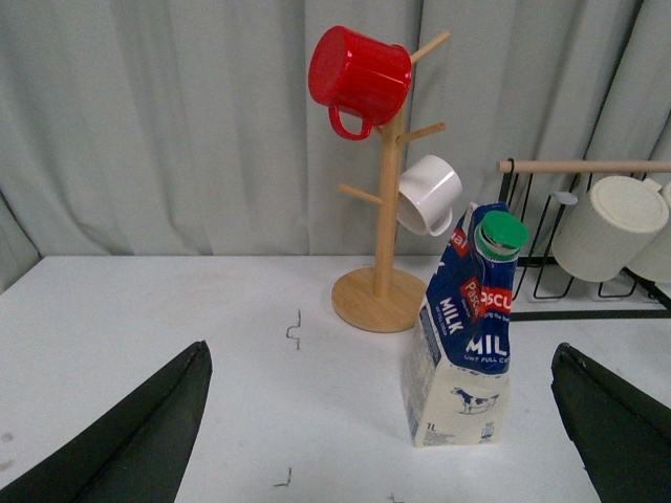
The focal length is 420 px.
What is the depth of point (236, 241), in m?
0.619
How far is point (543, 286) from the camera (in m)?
0.564
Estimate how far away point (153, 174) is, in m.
0.538
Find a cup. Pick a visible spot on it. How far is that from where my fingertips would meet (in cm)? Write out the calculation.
Where the fingertips would meet: pixel (372, 346), depth ≈ 10.2 cm
Cup: pixel (430, 186), depth ≈ 46.6 cm
Ahead = object depth − fingertip depth = 46.6 − 10.2 = 36.4 cm
Right of the fingertips ≈ 9.7 cm
Down from the fingertips ≈ -10.2 cm
Straight-line distance = √(ahead² + right² + down²) = √(36.4² + 9.7² + (-10.2)²) = 39.0 cm
